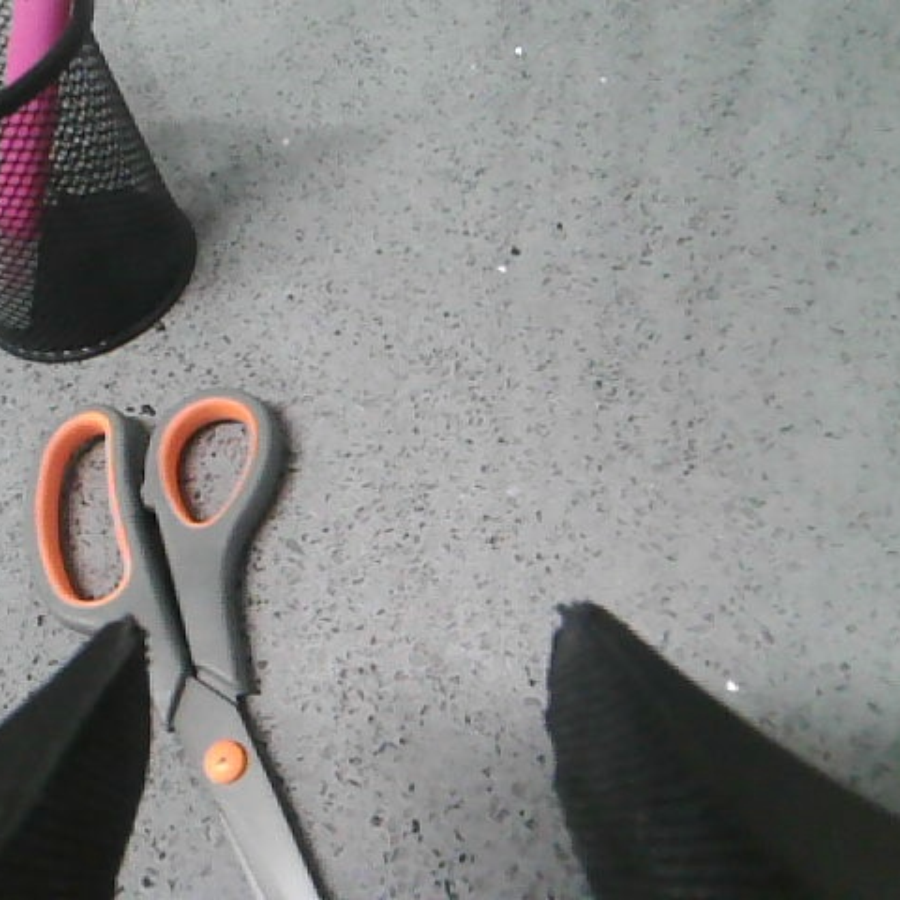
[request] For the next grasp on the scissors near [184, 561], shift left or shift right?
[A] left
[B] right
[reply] [A] left
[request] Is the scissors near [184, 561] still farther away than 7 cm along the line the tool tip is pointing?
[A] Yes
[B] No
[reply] [A] Yes
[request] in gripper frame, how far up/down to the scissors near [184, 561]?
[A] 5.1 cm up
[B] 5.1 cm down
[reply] [B] 5.1 cm down
